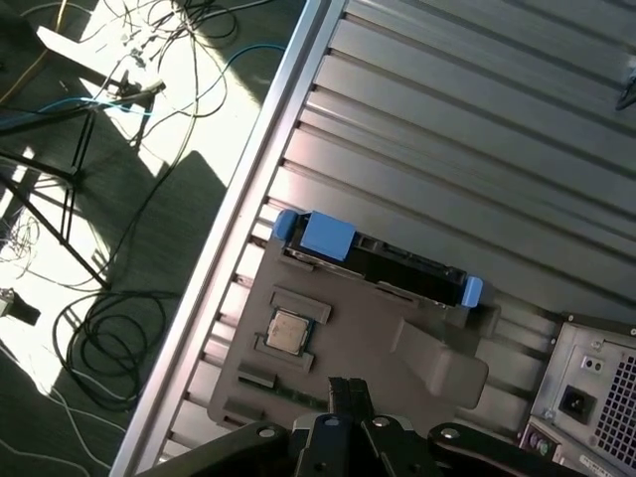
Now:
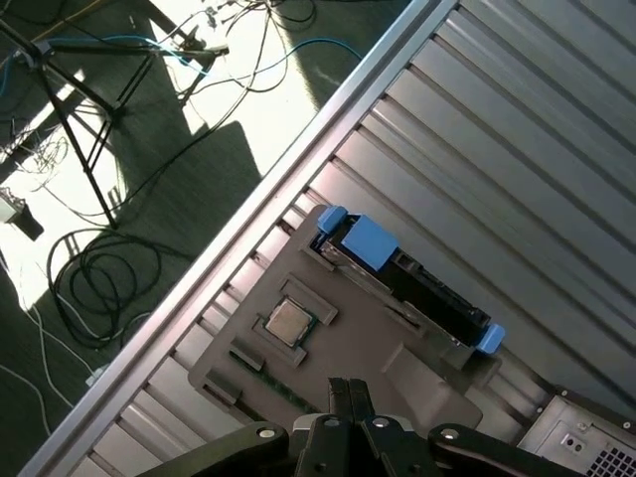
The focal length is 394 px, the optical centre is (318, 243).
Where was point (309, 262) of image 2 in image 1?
[289, 269]
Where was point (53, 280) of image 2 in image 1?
[64, 358]
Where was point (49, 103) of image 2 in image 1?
[6, 190]
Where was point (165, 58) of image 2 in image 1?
[106, 110]
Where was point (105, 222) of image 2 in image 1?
[97, 286]
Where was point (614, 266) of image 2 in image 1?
[583, 183]
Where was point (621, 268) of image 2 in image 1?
[590, 183]
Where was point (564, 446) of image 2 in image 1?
[585, 369]
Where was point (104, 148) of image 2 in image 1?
[74, 215]
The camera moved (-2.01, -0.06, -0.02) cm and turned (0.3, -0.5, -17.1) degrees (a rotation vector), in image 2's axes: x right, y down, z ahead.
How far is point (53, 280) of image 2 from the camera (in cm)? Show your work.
Match in image 1: (64, 358)
Lens distortion: small
Without the rotation = (64, 358) rotated by (-0.3, 0.5, 17.1) degrees = (46, 281)
Disparity in x = 46 - 53 = -7 px, too small to triangulate
Estimated depth ~ 119.7 cm
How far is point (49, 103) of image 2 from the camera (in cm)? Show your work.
Match in image 1: (6, 190)
Lens distortion: small
Without the rotation = (6, 190) rotated by (-0.3, 0.5, 17.1) degrees = (41, 104)
Disparity in x = 41 - 49 = -8 px, too small to triangulate
Estimated depth ~ 120.5 cm
